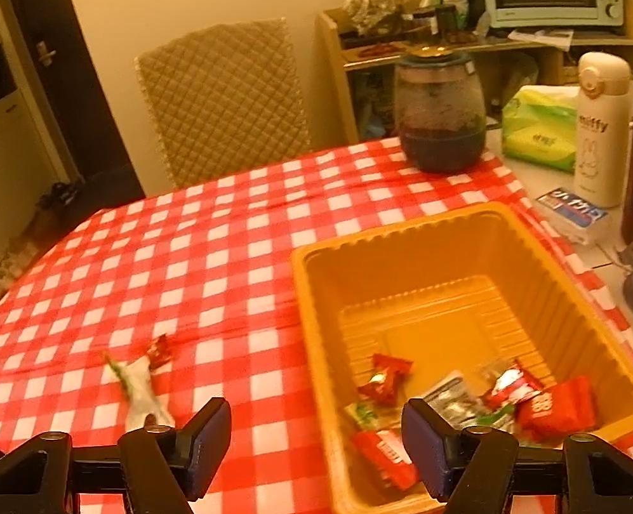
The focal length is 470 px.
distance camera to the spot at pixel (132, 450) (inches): 3.2
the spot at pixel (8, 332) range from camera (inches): 21.9
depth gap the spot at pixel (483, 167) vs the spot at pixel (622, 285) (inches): 9.0
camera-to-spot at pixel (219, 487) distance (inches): 12.9
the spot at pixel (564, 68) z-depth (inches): 42.4
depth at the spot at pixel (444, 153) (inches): 24.1
